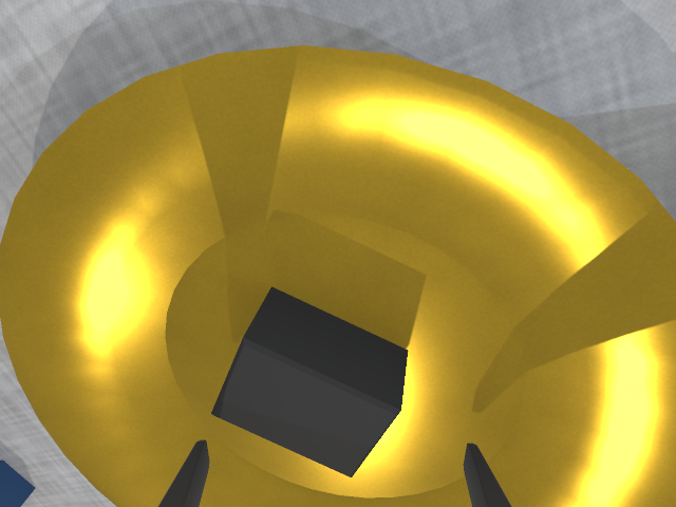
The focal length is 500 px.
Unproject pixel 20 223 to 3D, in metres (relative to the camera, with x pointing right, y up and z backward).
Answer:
(-0.078, 0.007, -0.124)

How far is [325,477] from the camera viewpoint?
17.5cm

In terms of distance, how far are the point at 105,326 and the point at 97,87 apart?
0.069 meters

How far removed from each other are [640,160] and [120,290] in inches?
5.35

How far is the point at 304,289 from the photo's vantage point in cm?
13.8

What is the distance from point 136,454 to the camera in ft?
0.568

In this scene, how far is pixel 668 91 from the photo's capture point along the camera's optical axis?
0.102 m

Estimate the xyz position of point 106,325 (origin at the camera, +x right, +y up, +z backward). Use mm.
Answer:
(-69, -22, -150)

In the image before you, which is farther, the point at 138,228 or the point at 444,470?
the point at 444,470

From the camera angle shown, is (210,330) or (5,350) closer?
(210,330)

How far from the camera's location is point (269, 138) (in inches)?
4.27

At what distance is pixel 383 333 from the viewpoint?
0.460ft

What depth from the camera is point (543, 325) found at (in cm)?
12.6

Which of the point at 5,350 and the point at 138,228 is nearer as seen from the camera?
the point at 138,228

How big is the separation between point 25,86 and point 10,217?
1.35 inches

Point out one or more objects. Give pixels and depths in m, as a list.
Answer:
- block (313, 383): 0.121 m
- plate (368, 239): 0.127 m

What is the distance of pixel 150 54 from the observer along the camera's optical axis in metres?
0.119
